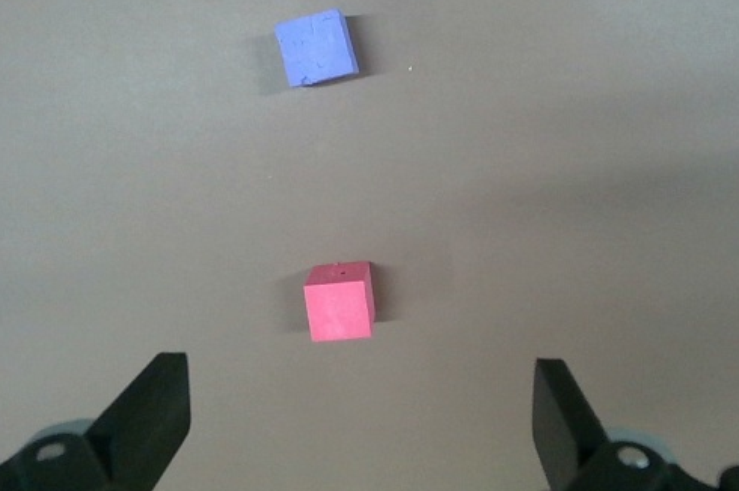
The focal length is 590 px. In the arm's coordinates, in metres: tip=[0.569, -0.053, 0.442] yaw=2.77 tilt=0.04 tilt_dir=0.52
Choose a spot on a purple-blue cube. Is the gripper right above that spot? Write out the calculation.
Purple-blue cube: pixel (315, 42)
Spot straight below the gripper: (400, 180)
Error right in the image ~ -0.073 m
Error up in the image ~ 0.137 m
Image right, in the arm's axes = (cos(yaw), sin(yaw)) = (cos(2.77), sin(2.77)) = (-0.932, 0.363)
Image up, in the arm's axes = (-sin(yaw), cos(yaw)) = (-0.363, -0.932)
Move = error right * image right + error up * image up = -0.073 * (-0.932, 0.363) + 0.137 * (-0.363, -0.932) = (0.018, -0.154) m
Goal = tip + move = (0.569, -0.053) + (0.018, -0.154) = (0.587, -0.207) m
Length of the move = sqrt(0.018**2 + (-0.154)**2) = 0.155 m
Lined up (within 0.02 m)? 0.155 >= 0.02, so no
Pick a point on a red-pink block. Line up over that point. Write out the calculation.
Red-pink block: pixel (340, 300)
Spot straight below the gripper: (400, 180)
Error right in the image ~ -0.061 m
Error up in the image ~ -0.112 m
Image right, in the arm's axes = (cos(yaw), sin(yaw)) = (cos(2.77), sin(2.77)) = (-0.932, 0.363)
Image up, in the arm's axes = (-sin(yaw), cos(yaw)) = (-0.363, -0.932)
Move = error right * image right + error up * image up = -0.061 * (-0.932, 0.363) + (-0.112) * (-0.363, -0.932) = (0.098, 0.082) m
Goal = tip + move = (0.569, -0.053) + (0.098, 0.082) = (0.667, 0.029) m
Length of the move = sqrt(0.098**2 + 0.082**2) = 0.128 m
Lined up before moving (within 0.02 m)? 0.128 >= 0.02, so no
